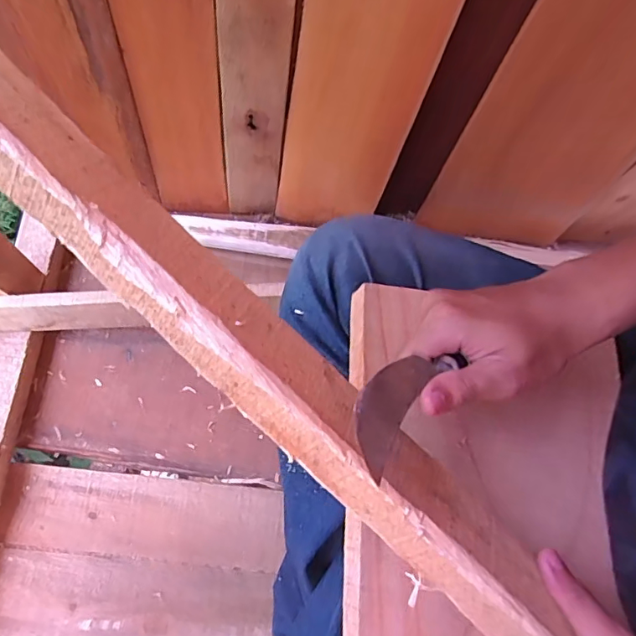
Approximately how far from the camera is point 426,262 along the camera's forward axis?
432 millimetres

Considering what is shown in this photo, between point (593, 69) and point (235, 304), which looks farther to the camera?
point (593, 69)

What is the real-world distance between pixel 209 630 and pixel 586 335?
441mm

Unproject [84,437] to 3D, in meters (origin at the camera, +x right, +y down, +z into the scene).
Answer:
(-0.267, 0.137, 0.534)

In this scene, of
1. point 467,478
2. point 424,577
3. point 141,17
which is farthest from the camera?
point 141,17

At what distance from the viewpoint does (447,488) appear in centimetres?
28.2

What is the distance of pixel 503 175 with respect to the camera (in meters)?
0.580

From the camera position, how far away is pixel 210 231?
0.604 m

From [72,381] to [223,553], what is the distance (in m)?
0.262

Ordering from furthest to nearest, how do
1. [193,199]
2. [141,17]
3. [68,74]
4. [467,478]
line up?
[193,199]
[68,74]
[141,17]
[467,478]

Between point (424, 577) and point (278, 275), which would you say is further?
point (278, 275)

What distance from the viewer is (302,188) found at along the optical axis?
58.7 cm

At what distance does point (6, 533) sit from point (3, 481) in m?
0.055

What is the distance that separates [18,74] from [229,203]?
38.0 centimetres

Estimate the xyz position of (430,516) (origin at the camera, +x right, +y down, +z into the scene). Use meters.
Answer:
(0.056, 0.101, 0.260)

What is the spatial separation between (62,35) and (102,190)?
0.255 meters

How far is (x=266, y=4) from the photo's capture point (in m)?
0.386

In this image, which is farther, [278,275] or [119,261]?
[278,275]

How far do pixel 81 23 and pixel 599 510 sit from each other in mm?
529

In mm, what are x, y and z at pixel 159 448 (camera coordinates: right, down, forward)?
(-181, 150, 545)

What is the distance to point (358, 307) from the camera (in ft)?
1.272

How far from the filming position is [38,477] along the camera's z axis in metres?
0.508

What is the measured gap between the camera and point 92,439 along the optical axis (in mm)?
536
